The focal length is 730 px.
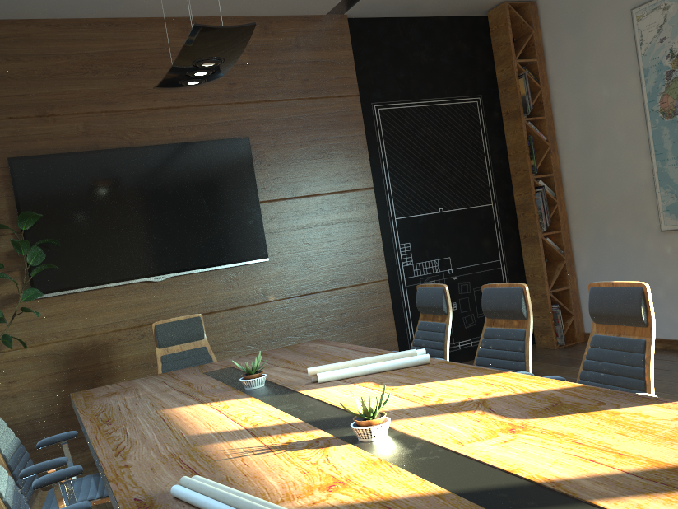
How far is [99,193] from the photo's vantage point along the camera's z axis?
626 centimetres

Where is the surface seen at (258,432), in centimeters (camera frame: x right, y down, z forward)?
(-33, 73, 297)

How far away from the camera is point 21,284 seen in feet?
19.9

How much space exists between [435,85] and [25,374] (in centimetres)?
487

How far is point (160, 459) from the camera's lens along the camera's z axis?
110 inches

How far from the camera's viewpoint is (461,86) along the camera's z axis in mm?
7925

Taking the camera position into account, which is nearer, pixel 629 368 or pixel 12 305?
pixel 629 368

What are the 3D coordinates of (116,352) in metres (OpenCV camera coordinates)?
(-1.91, 0.85, 6.32)

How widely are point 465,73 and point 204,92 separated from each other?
2924 millimetres

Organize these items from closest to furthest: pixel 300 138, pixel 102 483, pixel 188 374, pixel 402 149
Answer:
pixel 102 483 < pixel 188 374 < pixel 300 138 < pixel 402 149

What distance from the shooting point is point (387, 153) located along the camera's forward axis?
24.7 feet

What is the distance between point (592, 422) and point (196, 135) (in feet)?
16.7

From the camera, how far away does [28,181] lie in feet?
19.8

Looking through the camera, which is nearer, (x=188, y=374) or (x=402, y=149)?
(x=188, y=374)

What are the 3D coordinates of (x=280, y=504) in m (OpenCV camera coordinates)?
(-0.17, 0.72, 2.09)

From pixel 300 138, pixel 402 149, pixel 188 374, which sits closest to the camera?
pixel 188 374

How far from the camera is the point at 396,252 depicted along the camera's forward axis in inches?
297

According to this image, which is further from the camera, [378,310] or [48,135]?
[378,310]

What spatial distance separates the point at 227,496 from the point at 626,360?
6.73ft

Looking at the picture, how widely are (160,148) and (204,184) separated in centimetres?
48

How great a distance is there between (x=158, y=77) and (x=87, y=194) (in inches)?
48.4

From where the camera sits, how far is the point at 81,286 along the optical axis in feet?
20.2

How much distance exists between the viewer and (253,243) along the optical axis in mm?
6769
